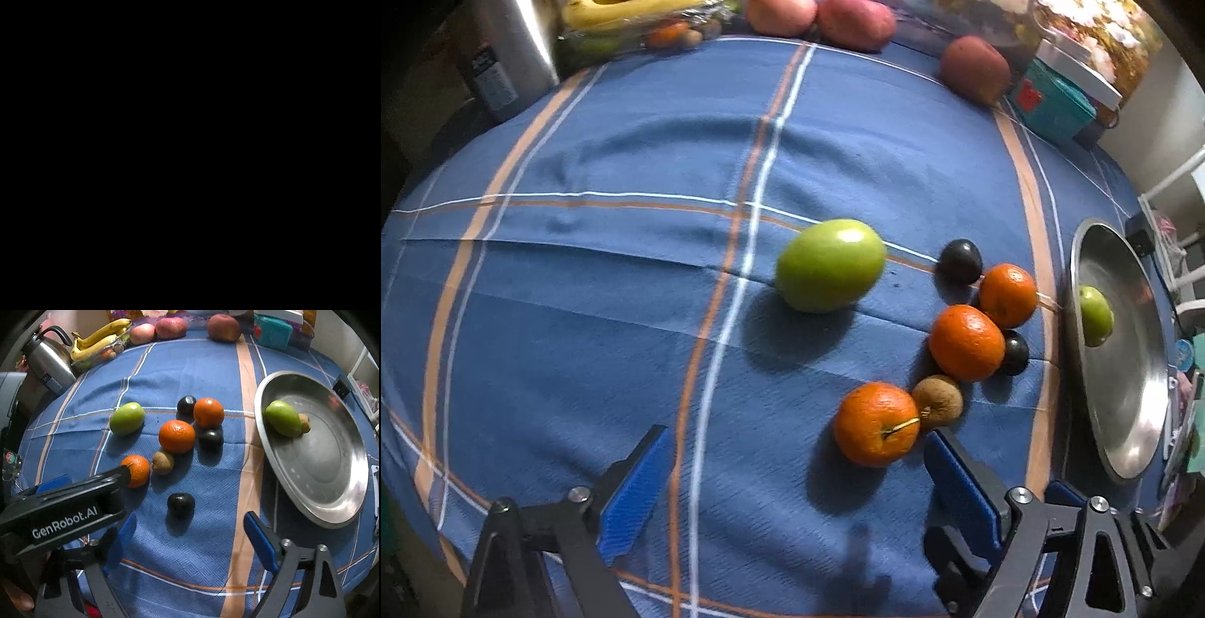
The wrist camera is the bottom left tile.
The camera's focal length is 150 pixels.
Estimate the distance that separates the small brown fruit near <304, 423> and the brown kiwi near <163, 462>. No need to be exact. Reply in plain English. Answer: That's roughly 7 in.
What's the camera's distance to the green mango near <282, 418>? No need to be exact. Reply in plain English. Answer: 5 in.
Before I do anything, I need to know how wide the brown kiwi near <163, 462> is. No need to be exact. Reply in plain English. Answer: About 1 in.
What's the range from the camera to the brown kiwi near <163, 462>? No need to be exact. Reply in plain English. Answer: That's 6 in.
